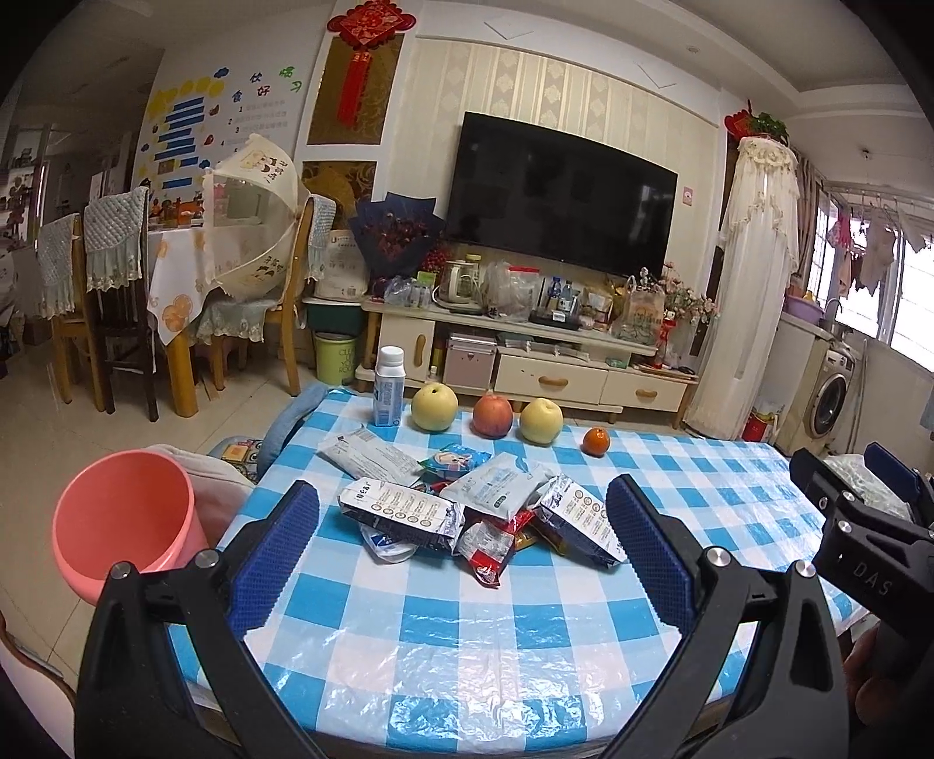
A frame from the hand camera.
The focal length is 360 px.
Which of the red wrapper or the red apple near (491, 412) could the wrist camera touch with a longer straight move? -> the red apple
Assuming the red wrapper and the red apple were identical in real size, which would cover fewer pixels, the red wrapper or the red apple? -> the red apple
